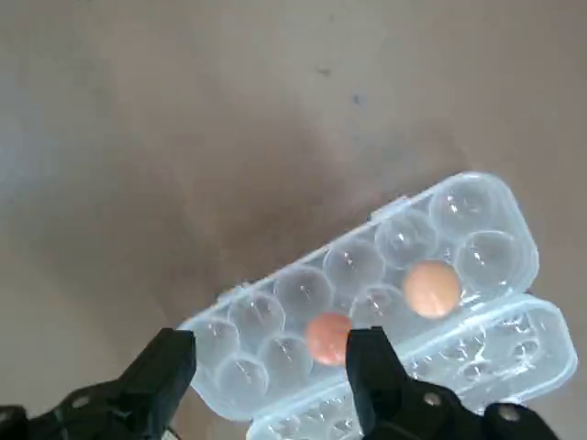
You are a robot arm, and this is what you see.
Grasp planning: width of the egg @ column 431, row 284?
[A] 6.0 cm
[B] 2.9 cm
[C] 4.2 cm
C

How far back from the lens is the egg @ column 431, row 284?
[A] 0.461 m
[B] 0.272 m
B

